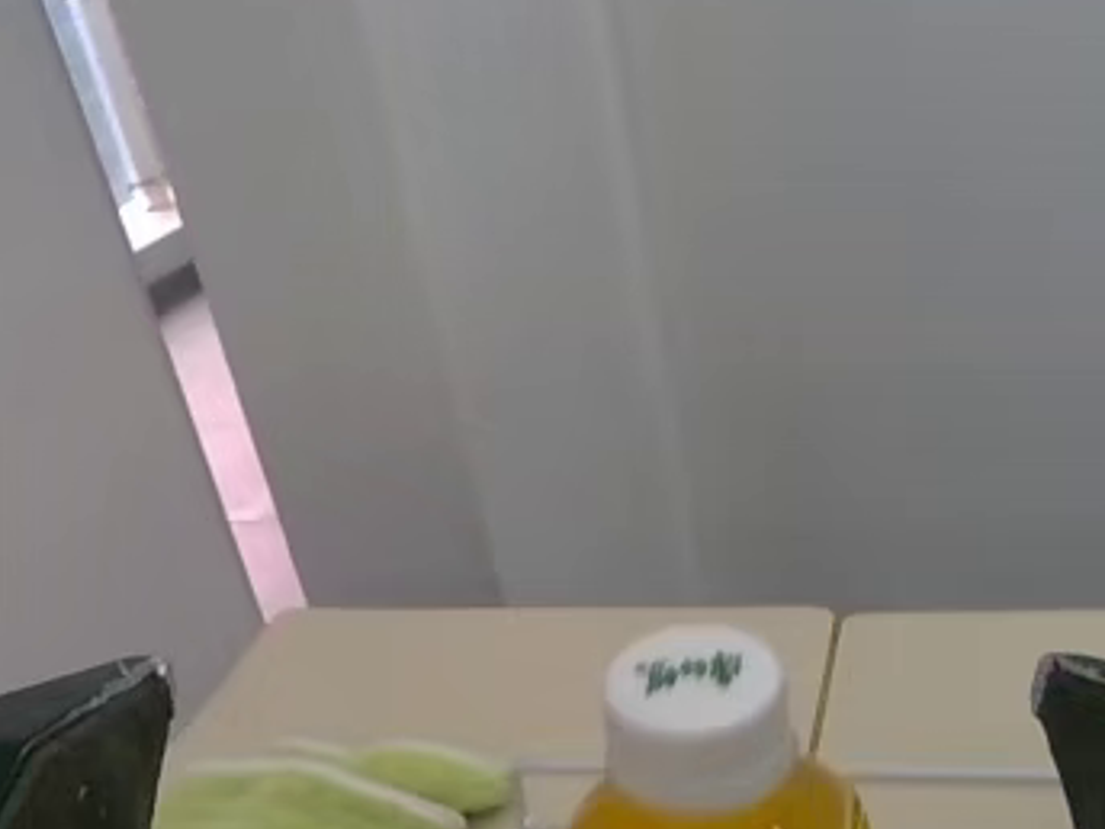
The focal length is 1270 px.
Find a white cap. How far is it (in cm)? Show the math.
Location: (698, 692)
Edges: (696, 626), (705, 809)
Apparent size = √((705 - 696)² + (809 - 626)²) = 183 px
True size ≈ 3.1 cm
Depth = focal length · true size / apparent size = 1270 · 3.1 / 183 = 21.5 cm
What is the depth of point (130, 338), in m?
0.868
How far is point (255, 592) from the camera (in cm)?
100.7
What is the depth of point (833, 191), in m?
0.828
